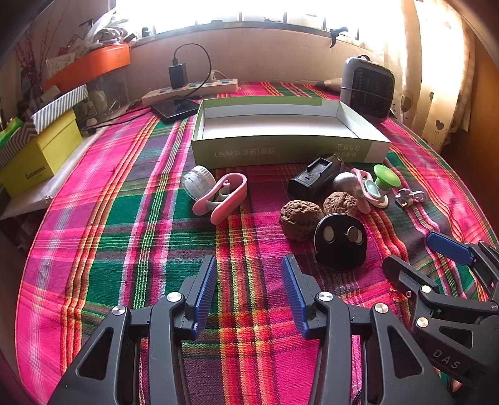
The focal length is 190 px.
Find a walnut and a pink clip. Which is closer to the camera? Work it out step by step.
Walnut: pixel (300, 217), depth ~ 12.3 cm
Pink clip: pixel (238, 189), depth ~ 15.0 cm
Comparison: 12.3 < 15.0
Closer: walnut
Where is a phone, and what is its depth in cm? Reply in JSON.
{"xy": [170, 110], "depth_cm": 31.1}
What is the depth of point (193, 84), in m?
0.402
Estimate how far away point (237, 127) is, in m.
0.257
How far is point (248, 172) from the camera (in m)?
0.189
